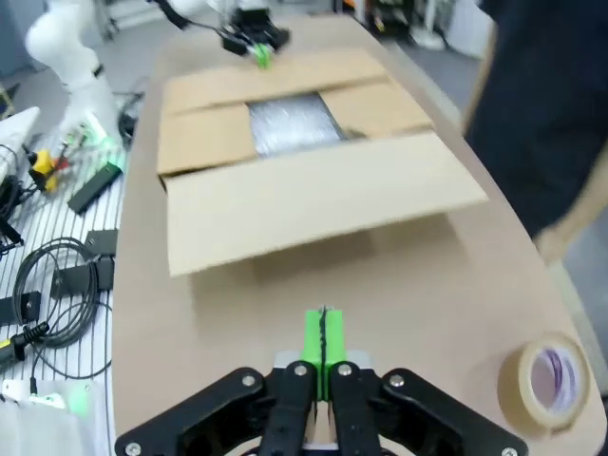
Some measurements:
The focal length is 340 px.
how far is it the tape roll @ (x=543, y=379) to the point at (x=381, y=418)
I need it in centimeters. About 36.1 cm.
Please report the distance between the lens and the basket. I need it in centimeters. I can't spot any basket.
